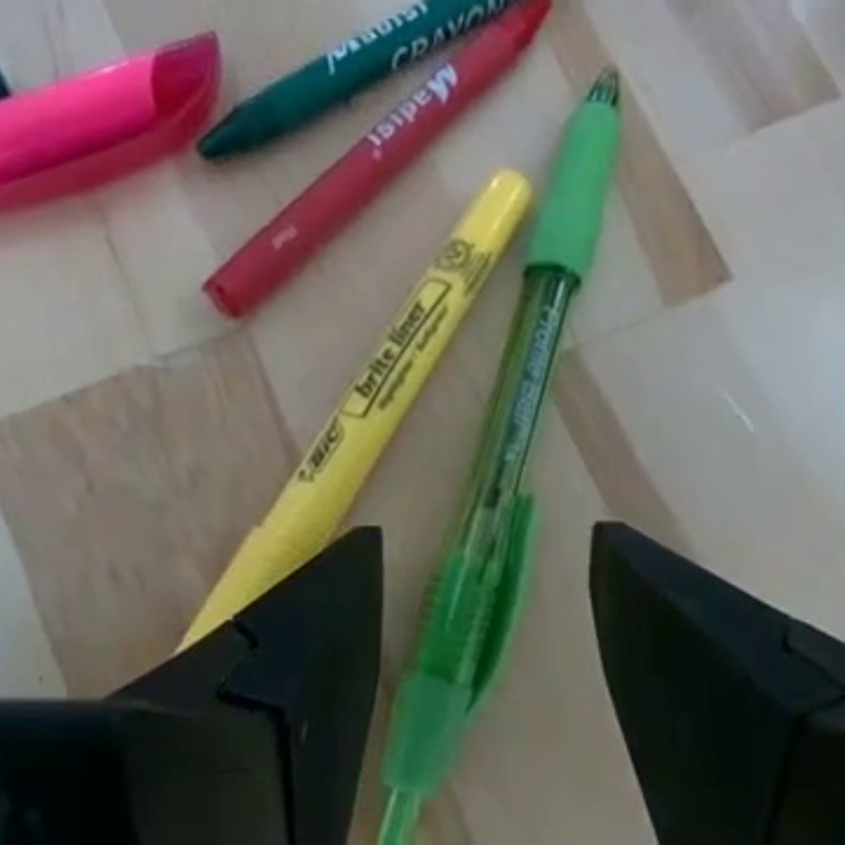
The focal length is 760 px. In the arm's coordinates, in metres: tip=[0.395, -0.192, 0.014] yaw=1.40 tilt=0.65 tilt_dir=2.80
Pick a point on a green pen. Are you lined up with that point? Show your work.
Green pen: pixel (491, 508)
Where the gripper would land if lowered straight down: (480, 569)
Error right in the picture ≈ 0.001 m
Error up in the picture ≈ 0.009 m
Picture right, in the arm's axes = (cos(yaw), sin(yaw)) = (cos(1.40), sin(1.40)) = (0.170, 0.985)
Picture up, in the arm's axes = (-sin(yaw), cos(yaw)) = (-0.985, 0.170)
Move = error right * picture right + error up * picture up = 0.001 * (0.170, 0.985) + 0.009 * (-0.985, 0.170) = (-0.009, 0.003) m
Target = tip + move = (0.395, -0.192) + (-0.009, 0.003) = (0.386, -0.189) m
Distance to move = sqrt((-0.009)^2 + 0.003^2) = 0.009 m
Lined up (within 0.02 m)? 0.009 < 0.02, so yes
